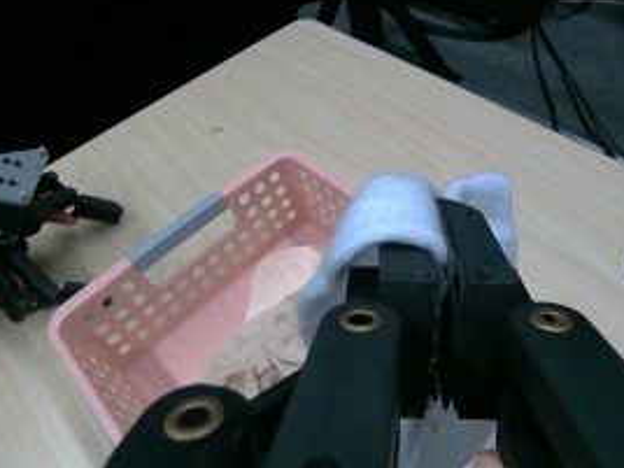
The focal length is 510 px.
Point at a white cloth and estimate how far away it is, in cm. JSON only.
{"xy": [394, 215], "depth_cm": 10.0}
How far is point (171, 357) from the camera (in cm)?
38.9
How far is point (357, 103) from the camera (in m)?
0.57
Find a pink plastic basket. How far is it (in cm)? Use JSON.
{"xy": [140, 329], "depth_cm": 37.8}
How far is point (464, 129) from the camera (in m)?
0.52
